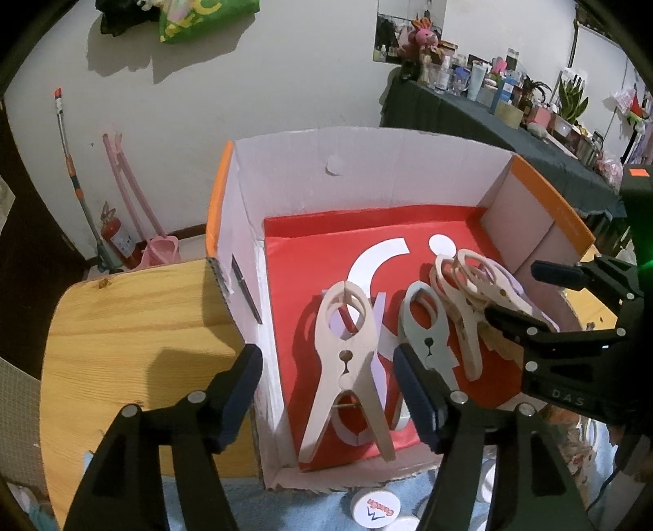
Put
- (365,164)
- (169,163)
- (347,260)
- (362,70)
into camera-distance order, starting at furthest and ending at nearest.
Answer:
1. (169,163)
2. (362,70)
3. (347,260)
4. (365,164)

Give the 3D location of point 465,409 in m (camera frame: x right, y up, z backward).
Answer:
(0.045, -0.040, -0.066)

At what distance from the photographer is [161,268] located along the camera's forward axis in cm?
22.4

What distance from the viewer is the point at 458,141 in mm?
176

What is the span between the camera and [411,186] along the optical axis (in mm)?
213

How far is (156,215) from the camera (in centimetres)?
100.4

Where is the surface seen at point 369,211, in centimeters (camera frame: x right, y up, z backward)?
(3.9, 7.0, -22.7)

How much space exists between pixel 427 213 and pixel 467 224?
66mm

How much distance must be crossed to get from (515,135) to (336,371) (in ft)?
2.449

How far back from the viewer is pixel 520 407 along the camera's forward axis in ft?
0.199

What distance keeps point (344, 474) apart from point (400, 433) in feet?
0.160

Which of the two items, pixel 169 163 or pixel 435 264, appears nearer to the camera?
pixel 435 264

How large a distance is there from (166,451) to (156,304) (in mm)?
136

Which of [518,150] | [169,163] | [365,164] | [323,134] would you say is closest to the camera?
[323,134]

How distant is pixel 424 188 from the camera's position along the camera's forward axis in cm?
21.7

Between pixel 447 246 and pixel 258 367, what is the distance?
222 millimetres

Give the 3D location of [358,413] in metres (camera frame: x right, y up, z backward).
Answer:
(0.021, -0.084, -0.150)

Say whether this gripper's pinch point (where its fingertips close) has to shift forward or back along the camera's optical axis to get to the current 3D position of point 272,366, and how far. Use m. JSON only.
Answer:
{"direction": "forward", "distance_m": 0.042}

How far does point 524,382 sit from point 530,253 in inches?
6.90

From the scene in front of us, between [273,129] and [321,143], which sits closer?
[321,143]

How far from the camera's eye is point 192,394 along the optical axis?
73mm

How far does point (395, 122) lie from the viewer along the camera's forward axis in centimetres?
82.5

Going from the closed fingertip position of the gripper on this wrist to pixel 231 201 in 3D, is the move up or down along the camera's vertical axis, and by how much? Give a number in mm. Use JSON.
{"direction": "up", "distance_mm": 84}

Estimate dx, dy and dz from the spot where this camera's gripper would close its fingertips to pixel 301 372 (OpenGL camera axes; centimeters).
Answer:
(-1.8, -2.7, -4.0)

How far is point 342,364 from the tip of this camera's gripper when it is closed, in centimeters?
1.2

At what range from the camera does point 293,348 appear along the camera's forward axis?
180 mm
